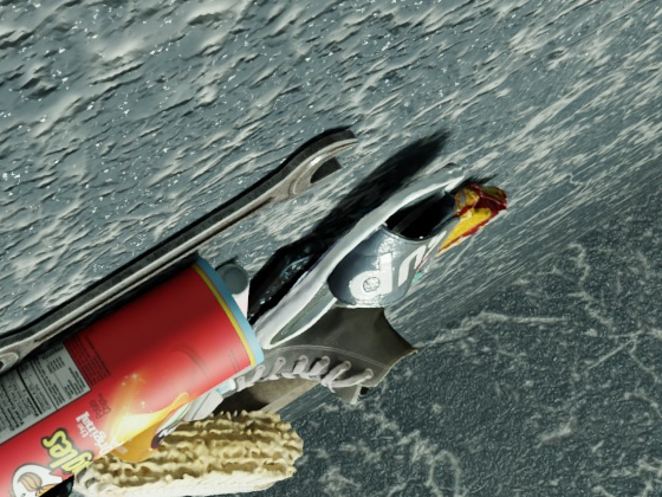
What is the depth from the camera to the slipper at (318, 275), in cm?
87.6
